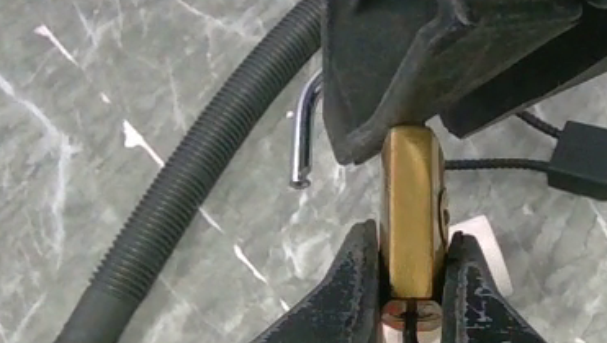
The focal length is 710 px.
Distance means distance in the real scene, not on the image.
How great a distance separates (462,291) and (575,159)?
239 mm

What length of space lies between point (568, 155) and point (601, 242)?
0.044 m

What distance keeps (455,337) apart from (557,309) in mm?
240

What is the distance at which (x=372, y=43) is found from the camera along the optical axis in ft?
0.423

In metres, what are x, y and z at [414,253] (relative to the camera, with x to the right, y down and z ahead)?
(0.019, 0.014, 0.118)

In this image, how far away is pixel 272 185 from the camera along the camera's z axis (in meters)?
0.384

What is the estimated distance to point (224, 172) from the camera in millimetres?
397

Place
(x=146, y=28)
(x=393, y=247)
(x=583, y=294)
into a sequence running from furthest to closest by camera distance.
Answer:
(x=146, y=28)
(x=583, y=294)
(x=393, y=247)

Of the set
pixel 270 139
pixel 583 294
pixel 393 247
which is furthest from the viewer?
pixel 270 139

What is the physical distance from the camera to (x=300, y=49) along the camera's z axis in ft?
1.324

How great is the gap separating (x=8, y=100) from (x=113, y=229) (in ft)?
0.423

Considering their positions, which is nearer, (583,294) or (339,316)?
(339,316)

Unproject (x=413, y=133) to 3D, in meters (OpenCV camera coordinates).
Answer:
(0.020, -0.007, 0.126)

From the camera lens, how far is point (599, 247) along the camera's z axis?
31.1 cm

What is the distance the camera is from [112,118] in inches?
17.29

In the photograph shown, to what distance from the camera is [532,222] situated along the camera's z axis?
1.076 ft

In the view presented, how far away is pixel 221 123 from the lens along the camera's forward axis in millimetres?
387

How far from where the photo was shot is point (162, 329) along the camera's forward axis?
36.0cm

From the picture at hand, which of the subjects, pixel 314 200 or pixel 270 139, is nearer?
pixel 314 200

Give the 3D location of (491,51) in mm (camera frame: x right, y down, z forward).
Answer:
(27, -17, 97)

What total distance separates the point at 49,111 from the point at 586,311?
12.94 inches

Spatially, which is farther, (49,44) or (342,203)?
(49,44)

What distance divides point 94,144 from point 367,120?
32.3 cm
